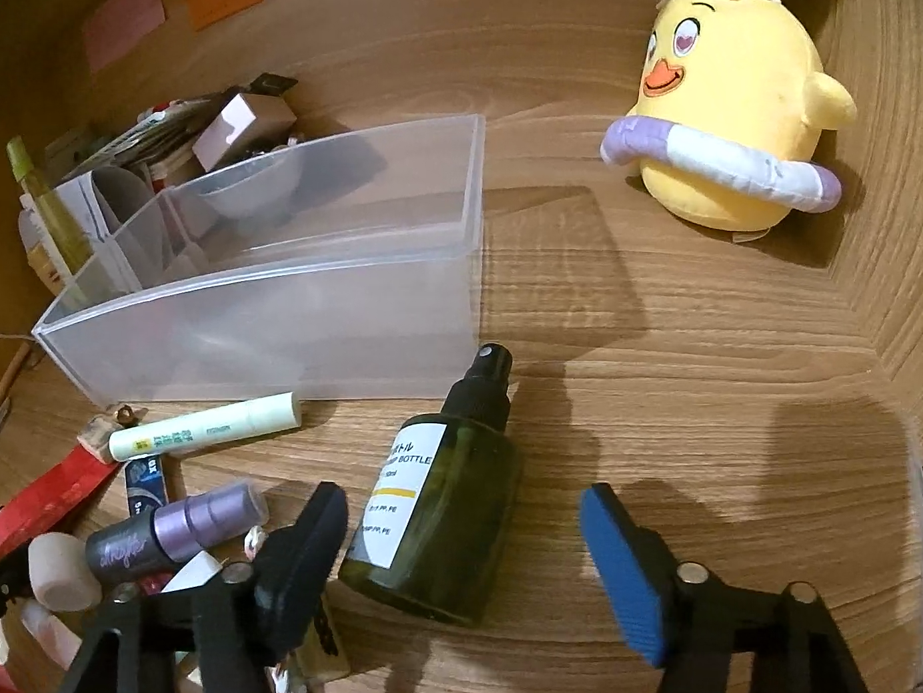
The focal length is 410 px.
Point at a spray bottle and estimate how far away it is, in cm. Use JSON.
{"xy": [441, 512], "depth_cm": 9.7}
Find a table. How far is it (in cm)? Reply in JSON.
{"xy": [703, 372], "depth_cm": 16.1}
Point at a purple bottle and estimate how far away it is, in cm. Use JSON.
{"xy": [181, 532], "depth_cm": 12.0}
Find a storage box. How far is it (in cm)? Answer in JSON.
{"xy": [308, 318], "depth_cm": 13.6}
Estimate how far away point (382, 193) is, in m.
0.249
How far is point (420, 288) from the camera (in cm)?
12.4
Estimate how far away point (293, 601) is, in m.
0.068
